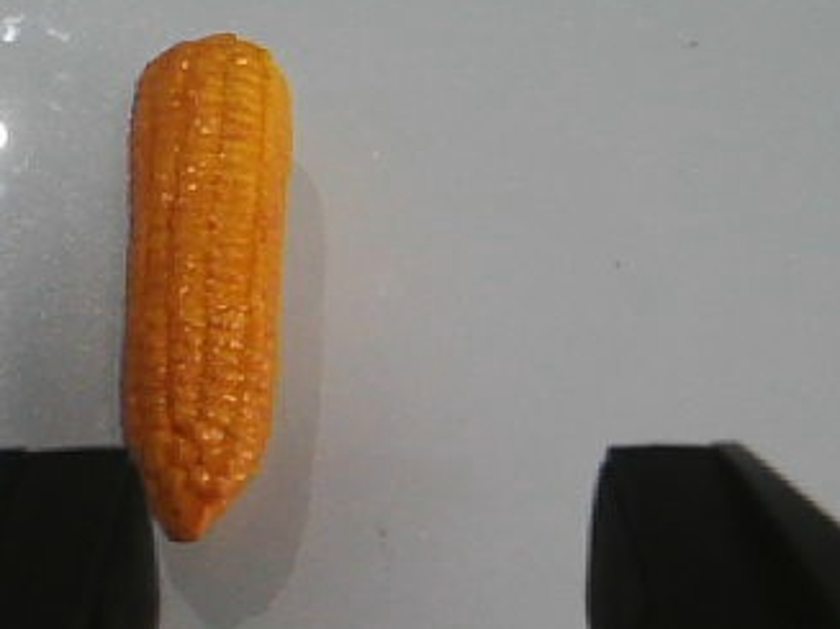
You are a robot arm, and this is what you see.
true width of the corn:
3.8 cm
the corn depth from viewpoint:
33.8 cm
length (the corn):
13.3 cm
